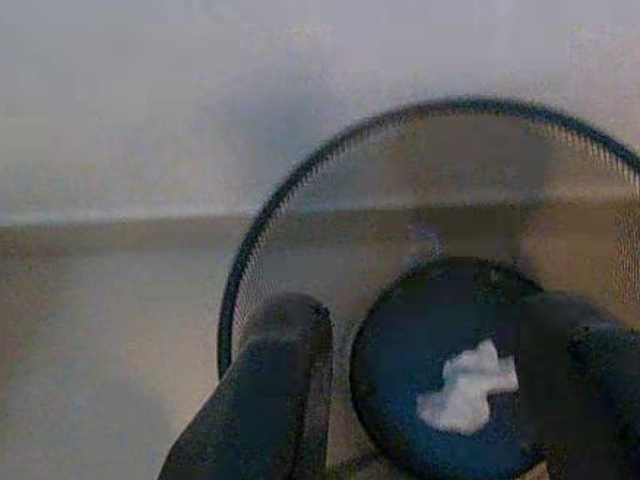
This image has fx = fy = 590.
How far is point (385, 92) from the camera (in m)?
0.317
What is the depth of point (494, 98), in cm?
31.4
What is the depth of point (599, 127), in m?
0.336
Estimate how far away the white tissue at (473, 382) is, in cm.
55.2
